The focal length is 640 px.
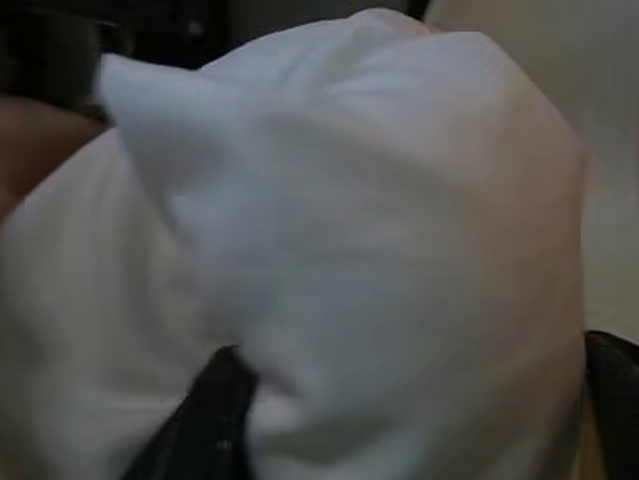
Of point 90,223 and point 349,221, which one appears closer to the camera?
point 349,221

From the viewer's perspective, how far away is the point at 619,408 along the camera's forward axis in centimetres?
8.0

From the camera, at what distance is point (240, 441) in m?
0.077

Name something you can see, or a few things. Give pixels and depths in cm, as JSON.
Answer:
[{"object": "white filling", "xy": [379, 289], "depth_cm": 7.1}]

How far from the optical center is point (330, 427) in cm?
7.4

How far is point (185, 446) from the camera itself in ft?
0.247

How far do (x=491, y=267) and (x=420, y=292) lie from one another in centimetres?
1.1

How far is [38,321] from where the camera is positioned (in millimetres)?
106

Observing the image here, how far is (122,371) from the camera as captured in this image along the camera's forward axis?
10.1 centimetres

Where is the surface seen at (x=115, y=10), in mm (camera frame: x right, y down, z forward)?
(-40, -45, 131)

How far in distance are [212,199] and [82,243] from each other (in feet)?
0.130

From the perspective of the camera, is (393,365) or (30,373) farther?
(30,373)

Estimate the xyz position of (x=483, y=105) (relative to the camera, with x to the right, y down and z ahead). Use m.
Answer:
(0.022, -0.018, 0.085)

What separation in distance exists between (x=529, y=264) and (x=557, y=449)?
30 millimetres

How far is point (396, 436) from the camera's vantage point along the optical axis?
7.3 cm

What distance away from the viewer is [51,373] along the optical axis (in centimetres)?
10.4

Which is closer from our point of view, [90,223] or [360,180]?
[360,180]
